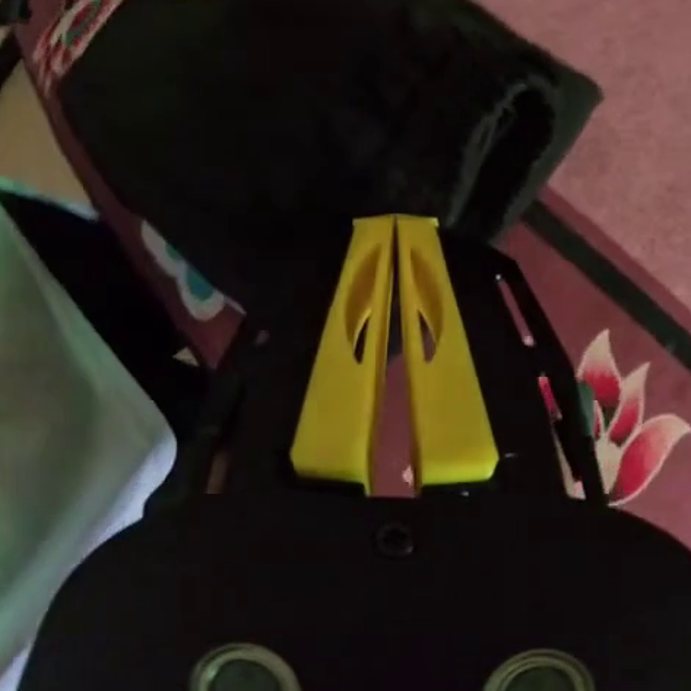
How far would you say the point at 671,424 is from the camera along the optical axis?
0.24 metres

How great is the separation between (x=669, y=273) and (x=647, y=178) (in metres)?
0.07

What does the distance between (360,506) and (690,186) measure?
0.33 meters

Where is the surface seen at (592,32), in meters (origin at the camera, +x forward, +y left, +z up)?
(0.222, -0.199, 0.239)

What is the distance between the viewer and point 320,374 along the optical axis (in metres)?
0.08

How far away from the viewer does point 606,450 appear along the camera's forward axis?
25.5 centimetres

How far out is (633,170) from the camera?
231 millimetres

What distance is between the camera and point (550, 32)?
0.757ft

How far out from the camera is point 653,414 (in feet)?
0.81

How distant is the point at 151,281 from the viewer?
0.35 metres

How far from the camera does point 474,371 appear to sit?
0.08 metres

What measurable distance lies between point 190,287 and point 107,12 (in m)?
0.37

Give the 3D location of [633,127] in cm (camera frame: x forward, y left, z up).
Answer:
(22.6, -21.7, 15.0)

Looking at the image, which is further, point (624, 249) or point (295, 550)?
point (624, 249)

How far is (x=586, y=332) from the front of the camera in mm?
252

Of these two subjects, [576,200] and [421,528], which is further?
[576,200]

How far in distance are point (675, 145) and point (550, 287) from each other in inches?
6.16

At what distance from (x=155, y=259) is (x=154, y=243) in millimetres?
15

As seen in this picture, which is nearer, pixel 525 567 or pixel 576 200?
pixel 525 567

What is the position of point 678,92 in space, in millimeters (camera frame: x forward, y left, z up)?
(211, -267, 182)

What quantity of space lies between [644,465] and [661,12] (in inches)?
14.86
